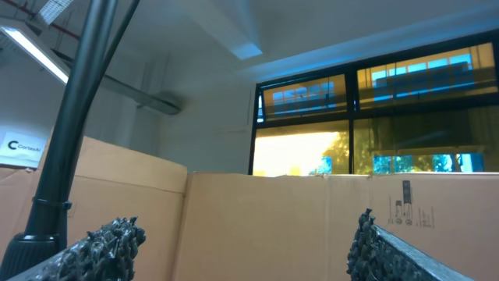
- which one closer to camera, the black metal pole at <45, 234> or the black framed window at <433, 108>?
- the black metal pole
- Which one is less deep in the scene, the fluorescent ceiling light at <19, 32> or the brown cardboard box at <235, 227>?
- the brown cardboard box
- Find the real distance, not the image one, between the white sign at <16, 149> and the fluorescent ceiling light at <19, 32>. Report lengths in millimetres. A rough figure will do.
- ~1685 millimeters
